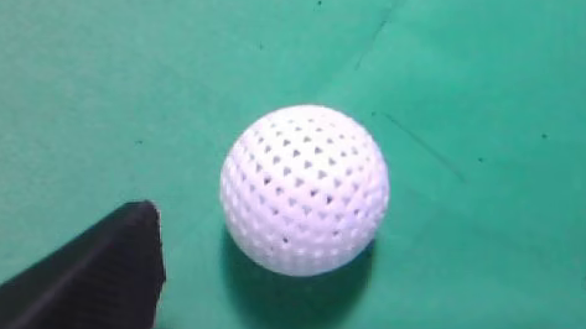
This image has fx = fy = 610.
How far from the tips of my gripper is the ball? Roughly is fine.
0.02 m
